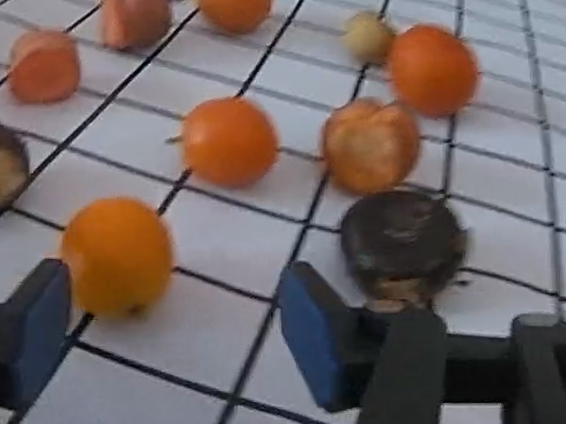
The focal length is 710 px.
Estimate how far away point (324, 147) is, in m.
0.255
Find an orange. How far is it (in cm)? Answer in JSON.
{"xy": [117, 256], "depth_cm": 18.6}
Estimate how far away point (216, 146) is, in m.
0.243
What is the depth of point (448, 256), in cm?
19.8
